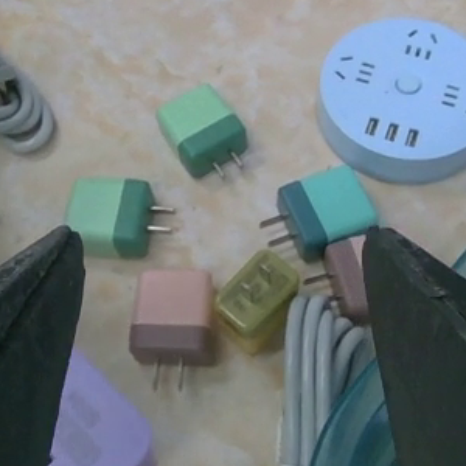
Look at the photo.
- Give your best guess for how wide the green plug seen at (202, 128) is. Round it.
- It's about 4 centimetres across.
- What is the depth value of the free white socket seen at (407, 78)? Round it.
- Roughly 41 centimetres.
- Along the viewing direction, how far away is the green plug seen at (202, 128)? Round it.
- Somewhere near 40 centimetres.
